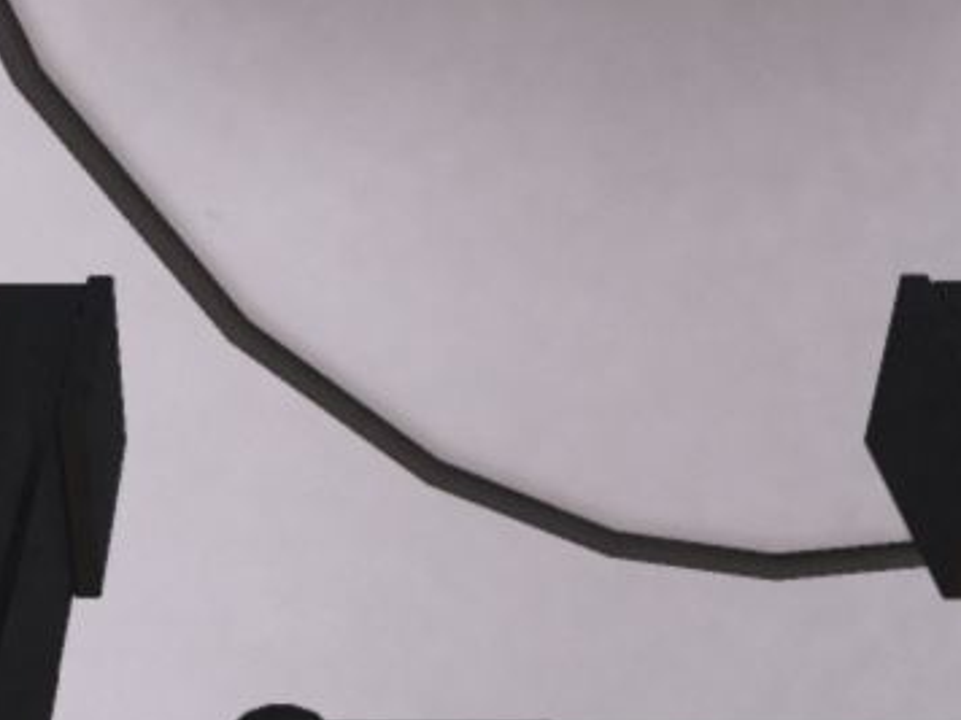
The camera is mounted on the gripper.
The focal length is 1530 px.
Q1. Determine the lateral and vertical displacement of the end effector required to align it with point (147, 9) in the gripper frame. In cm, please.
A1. Left by 3.4 centimetres, up by 0.6 centimetres

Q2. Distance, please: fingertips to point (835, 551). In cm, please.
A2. Around 12.0 centimetres

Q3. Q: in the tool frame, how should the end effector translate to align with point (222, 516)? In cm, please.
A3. Left by 2.7 centimetres, down by 7.4 centimetres

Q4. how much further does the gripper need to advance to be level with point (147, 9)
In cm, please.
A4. Around 6.0 centimetres

